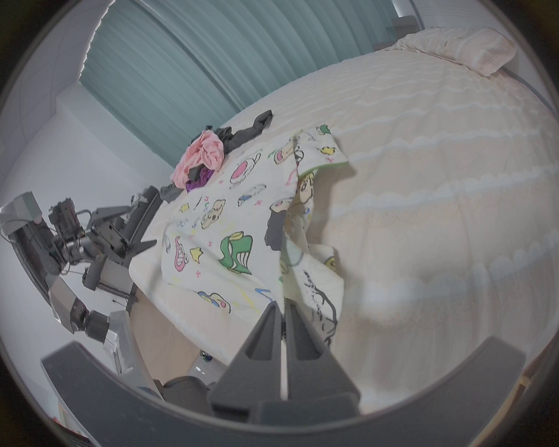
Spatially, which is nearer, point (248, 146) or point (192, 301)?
point (192, 301)

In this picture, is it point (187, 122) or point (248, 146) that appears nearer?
point (248, 146)

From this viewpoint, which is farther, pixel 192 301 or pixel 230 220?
pixel 192 301

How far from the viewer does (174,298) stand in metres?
0.211

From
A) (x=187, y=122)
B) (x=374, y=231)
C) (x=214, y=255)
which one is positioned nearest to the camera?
(x=374, y=231)

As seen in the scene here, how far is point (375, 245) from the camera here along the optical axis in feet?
0.342

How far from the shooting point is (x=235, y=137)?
47.8 cm

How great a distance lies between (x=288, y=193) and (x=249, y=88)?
1.636 meters

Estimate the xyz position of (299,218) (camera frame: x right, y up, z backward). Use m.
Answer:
(0.016, 0.005, -0.120)

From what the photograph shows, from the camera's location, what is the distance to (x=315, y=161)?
0.142m

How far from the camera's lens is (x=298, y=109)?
0.358 m

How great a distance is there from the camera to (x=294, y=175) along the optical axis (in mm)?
141

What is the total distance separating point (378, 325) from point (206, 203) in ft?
0.795

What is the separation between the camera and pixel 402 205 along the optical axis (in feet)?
0.347

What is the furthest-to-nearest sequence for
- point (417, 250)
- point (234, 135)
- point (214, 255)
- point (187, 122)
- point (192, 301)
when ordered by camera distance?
1. point (187, 122)
2. point (234, 135)
3. point (192, 301)
4. point (214, 255)
5. point (417, 250)

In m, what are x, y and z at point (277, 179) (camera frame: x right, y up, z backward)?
(-0.002, 0.046, -0.153)

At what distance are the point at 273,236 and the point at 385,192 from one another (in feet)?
0.358

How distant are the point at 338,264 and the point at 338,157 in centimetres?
10.5

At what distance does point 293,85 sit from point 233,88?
2.640ft

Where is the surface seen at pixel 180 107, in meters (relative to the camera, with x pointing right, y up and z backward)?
(-1.141, 1.340, -1.266)

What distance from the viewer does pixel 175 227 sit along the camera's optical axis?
0.212 m

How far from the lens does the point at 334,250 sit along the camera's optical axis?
120mm

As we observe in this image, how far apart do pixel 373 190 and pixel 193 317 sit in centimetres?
26.2
